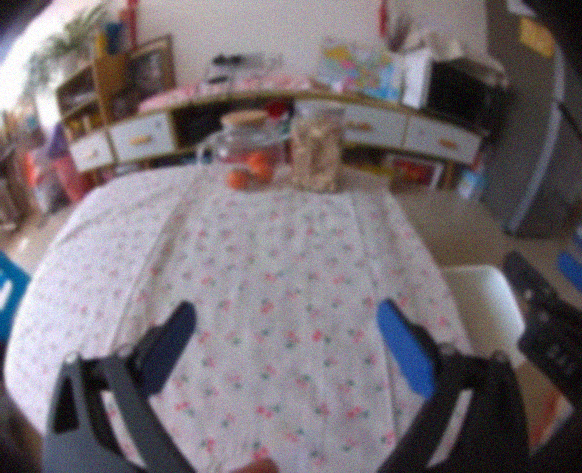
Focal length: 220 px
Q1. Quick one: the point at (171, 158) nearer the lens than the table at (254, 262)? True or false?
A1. False

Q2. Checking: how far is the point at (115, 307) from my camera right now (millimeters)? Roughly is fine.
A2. 214

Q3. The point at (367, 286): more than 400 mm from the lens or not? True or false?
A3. False

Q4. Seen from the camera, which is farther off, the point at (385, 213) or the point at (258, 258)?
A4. point at (385, 213)

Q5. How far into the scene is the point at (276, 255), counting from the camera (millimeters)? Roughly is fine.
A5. 285

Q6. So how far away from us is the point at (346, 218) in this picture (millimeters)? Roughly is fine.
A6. 331

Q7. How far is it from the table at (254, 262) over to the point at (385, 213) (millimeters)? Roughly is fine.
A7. 233

